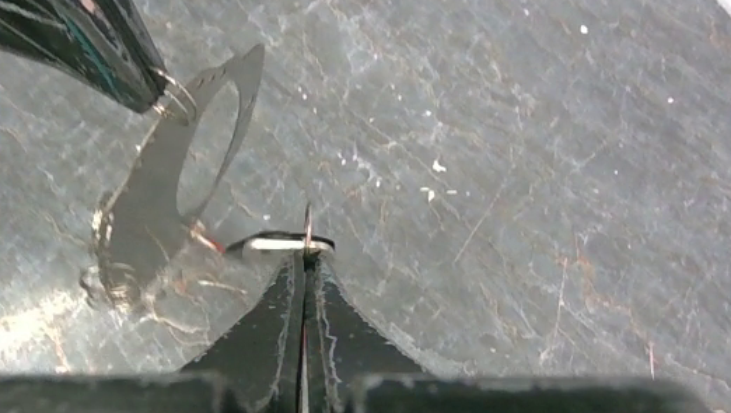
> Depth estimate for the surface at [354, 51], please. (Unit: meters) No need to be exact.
0.50 m
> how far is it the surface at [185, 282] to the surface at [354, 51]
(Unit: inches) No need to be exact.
9 in
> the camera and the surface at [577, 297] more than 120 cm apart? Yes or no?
No
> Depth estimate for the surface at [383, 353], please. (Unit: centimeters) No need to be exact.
9 cm
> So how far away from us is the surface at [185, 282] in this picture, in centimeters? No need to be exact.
41 cm
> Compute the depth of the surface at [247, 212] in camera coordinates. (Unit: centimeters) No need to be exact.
43 cm
